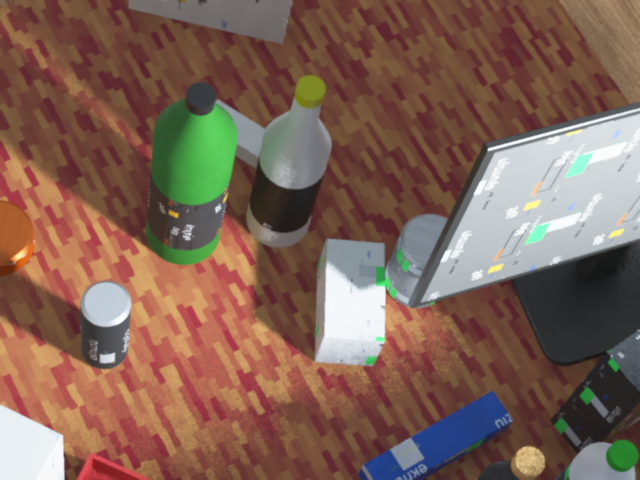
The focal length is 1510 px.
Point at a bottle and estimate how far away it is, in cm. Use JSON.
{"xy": [190, 176], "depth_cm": 157.7}
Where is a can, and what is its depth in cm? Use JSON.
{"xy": [105, 324], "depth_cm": 158.5}
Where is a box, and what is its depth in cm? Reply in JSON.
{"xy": [441, 442], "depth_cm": 167.8}
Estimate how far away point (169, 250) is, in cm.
174.3
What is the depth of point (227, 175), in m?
1.618
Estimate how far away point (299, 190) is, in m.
1.670
